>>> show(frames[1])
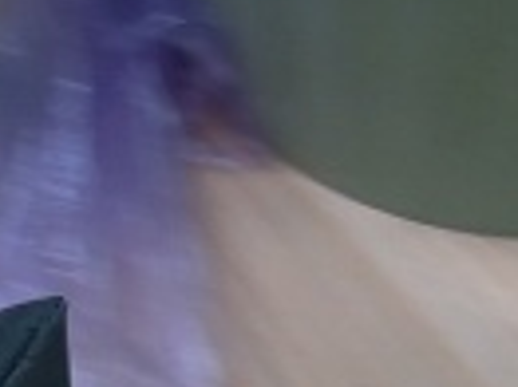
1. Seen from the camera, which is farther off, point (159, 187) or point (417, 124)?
Point (159, 187) is the more distant one.
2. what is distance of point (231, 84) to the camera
Maybe 19.8 centimeters.
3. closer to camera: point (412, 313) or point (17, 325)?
Point (17, 325), by the look of it.
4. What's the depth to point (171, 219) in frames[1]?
I'd say 18.6 centimeters.
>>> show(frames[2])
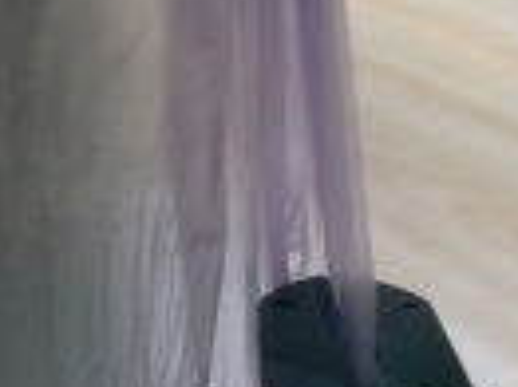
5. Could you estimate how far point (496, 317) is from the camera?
Its depth is about 21.9 centimeters.
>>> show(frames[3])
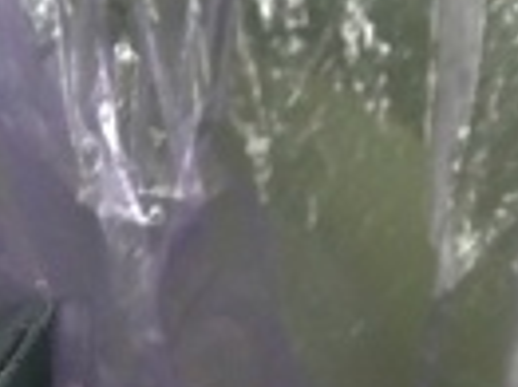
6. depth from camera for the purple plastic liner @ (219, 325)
I'd estimate 11.8 centimeters.
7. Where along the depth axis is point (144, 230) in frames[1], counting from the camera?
Maybe 18.4 centimeters.
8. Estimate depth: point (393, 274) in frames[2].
Somewhere near 22.8 centimeters.
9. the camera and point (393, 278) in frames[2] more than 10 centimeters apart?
Yes
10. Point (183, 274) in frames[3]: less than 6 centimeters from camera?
No
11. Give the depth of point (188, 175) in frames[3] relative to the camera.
Close to 11.3 centimeters.
